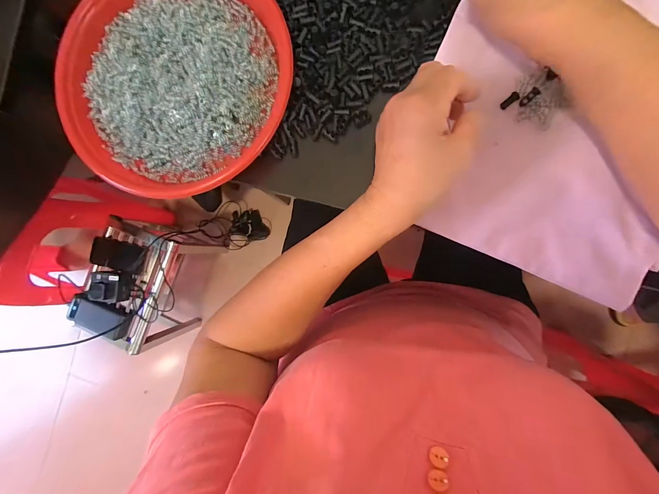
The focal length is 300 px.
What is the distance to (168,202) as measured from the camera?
1142 millimetres

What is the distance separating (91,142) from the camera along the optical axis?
31.5 cm

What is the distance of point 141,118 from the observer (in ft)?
1.009

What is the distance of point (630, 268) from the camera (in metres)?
0.263

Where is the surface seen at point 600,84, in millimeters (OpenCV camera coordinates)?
(184, -110, 206)

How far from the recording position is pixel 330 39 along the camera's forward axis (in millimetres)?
298

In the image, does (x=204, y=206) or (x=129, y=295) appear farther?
(x=204, y=206)

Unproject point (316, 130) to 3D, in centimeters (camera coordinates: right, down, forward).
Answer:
(-1.3, -11.5, 30.0)

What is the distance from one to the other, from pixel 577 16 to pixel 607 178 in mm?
134

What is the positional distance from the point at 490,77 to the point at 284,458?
0.360 m

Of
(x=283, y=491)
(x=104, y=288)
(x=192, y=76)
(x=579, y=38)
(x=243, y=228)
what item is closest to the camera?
(x=283, y=491)

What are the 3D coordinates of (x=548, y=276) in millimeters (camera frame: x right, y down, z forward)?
(198, 26, 276)

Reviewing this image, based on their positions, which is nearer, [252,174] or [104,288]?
[252,174]

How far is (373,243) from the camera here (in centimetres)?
25.5

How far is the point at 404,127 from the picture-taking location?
223mm

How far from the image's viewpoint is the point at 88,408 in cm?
133.7

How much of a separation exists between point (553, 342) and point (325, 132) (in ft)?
3.605

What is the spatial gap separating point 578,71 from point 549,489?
267mm

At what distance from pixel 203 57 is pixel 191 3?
0.069m

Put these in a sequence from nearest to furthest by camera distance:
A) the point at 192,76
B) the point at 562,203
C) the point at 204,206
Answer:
the point at 562,203
the point at 192,76
the point at 204,206

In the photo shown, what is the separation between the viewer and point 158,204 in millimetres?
1136

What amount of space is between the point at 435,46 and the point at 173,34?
0.262 meters
